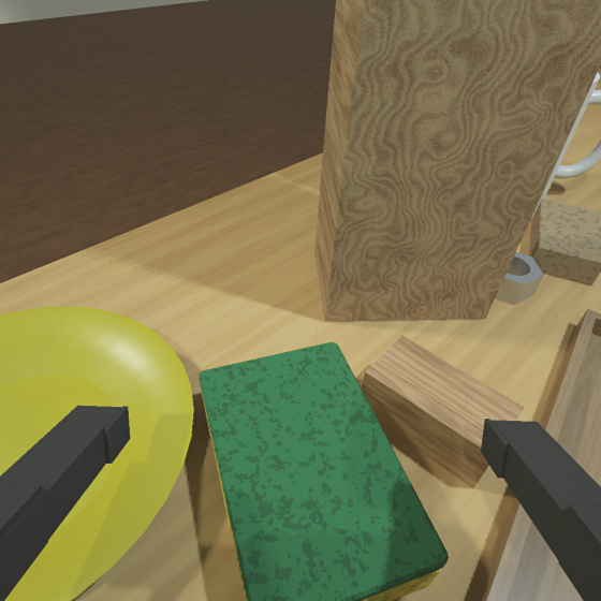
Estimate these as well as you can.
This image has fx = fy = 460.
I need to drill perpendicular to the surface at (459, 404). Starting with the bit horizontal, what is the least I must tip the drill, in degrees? About 90 degrees
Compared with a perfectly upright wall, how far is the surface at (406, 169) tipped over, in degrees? About 0 degrees
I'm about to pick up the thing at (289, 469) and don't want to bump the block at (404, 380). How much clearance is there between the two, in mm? About 5 millimeters
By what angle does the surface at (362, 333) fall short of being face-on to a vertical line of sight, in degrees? About 0 degrees
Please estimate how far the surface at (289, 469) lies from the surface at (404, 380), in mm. About 65 millimeters
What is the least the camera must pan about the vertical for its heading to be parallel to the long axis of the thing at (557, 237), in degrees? About 21 degrees
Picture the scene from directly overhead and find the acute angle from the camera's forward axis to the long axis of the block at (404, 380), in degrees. About 51 degrees
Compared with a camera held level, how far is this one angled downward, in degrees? About 42 degrees
